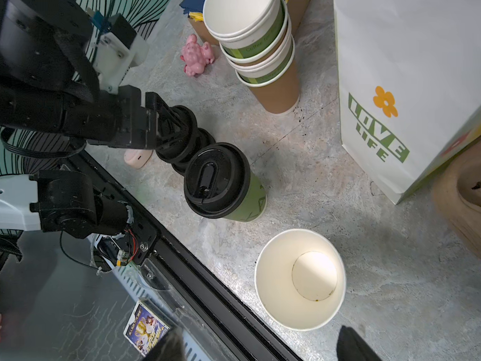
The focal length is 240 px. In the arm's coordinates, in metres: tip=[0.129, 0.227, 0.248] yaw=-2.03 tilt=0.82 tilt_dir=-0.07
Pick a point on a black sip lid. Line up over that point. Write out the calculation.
Black sip lid: pixel (217, 177)
Going straight down, the gripper lands at: (325, 297)
Offset right in the image ≈ -0.094 m
Offset up in the image ≈ 0.127 m
Image right, in the arm's axes = (cos(yaw), sin(yaw)) = (cos(-2.03), sin(-2.03)) = (-0.443, -0.896)
Image up, in the arm's axes = (-sin(yaw), cos(yaw)) = (0.896, -0.443)
Move = offset right × image right + offset up × image up = -0.094 × (-0.443, -0.896) + 0.127 × (0.896, -0.443) = (0.155, 0.028) m
Goal = tip + move = (0.129, 0.227) + (0.155, 0.028) = (0.284, 0.255) m
Distance to move = √(0.155² + 0.028²) = 0.158 m
Lined up to begin with (within 0.02 m)? 0.158 ≥ 0.02, so no
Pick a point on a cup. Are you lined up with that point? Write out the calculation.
Cup: pixel (299, 274)
Going straight down, the gripper lands at: (325, 297)
Offset right in the image ≈ -0.033 m
Offset up in the image ≈ 0.027 m
Image right, in the arm's axes = (cos(yaw), sin(yaw)) = (cos(-2.03), sin(-2.03)) = (-0.443, -0.896)
Image up, in the arm's axes = (-sin(yaw), cos(yaw)) = (0.896, -0.443)
Move = offset right × image right + offset up × image up = -0.033 × (-0.443, -0.896) + 0.027 × (0.896, -0.443) = (0.039, 0.018) m
Goal = tip + move = (0.129, 0.227) + (0.039, 0.018) = (0.168, 0.245) m
Distance to move = √(0.039² + 0.018²) = 0.043 m
Lined up (within 0.02 m)? 0.043 ≥ 0.02, so no
